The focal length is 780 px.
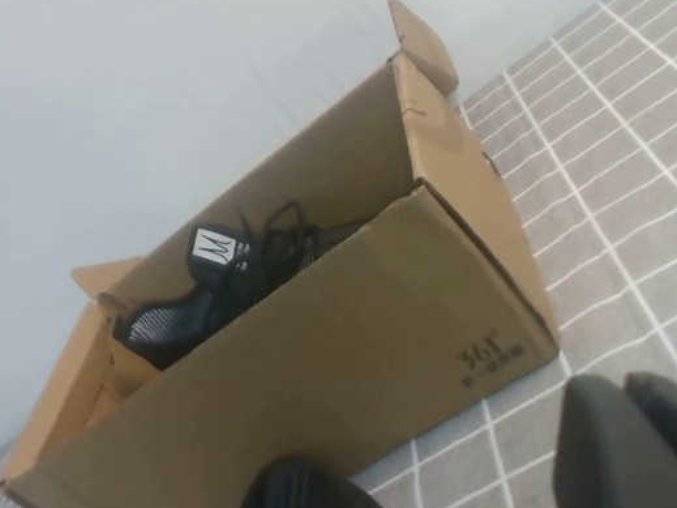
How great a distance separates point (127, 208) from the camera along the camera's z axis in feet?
2.629

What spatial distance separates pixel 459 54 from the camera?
0.731 meters

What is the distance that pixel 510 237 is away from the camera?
459 mm

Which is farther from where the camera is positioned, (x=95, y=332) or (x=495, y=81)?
(x=495, y=81)

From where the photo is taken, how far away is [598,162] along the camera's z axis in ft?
1.724

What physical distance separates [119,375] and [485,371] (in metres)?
0.297

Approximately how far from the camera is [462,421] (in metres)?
0.428

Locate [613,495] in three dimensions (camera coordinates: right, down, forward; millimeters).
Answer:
(28, 25, 82)

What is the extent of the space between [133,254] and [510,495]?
1.853 feet

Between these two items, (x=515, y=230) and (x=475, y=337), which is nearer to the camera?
(x=475, y=337)

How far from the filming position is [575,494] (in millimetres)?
85

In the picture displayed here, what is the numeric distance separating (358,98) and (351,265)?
0.206 meters

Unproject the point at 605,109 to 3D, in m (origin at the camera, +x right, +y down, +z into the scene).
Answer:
(0.188, -0.102, 0.570)

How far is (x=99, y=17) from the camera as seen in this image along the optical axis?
69.0 cm

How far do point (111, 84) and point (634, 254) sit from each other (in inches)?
19.47

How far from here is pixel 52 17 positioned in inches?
27.15

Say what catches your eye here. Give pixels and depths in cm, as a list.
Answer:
- box (213,297): 55.8 cm

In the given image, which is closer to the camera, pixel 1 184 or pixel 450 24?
pixel 450 24
